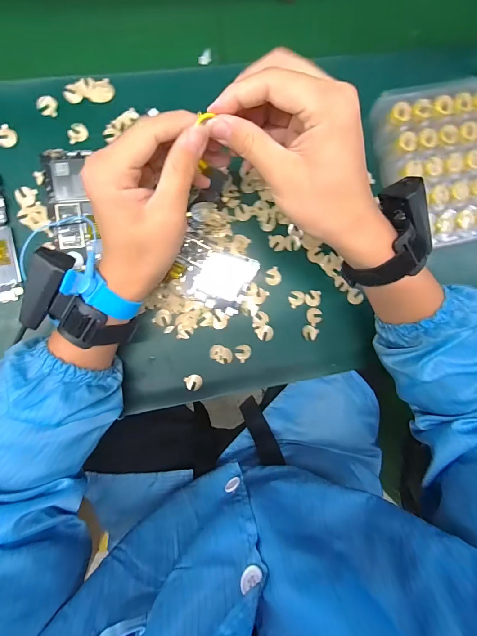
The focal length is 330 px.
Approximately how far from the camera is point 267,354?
37.3cm

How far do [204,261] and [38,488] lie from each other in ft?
0.859

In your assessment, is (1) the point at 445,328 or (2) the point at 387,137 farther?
(2) the point at 387,137

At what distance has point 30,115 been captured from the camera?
33.9 cm

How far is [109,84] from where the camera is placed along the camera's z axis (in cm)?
34.6

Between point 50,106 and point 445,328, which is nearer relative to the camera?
point 445,328

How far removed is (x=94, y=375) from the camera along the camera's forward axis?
11.60 inches

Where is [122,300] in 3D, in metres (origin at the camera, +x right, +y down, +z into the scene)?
(-0.098, -0.015, 0.279)

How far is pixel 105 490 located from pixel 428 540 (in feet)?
1.347

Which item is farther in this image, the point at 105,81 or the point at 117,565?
the point at 105,81

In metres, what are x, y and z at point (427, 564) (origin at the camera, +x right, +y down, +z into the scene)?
(0.135, 0.176, 0.237)

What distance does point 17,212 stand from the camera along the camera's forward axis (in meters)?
0.337

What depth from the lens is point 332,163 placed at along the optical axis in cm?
22.0

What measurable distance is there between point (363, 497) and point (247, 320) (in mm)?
209

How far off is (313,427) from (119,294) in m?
0.383

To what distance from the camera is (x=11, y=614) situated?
0.223m

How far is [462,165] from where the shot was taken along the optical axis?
0.364 meters

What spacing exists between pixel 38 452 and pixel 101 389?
0.238ft

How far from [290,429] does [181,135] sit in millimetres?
439

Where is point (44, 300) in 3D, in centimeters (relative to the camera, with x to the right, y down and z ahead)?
(-16.7, -1.5, 28.6)

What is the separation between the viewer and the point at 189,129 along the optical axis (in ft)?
0.747
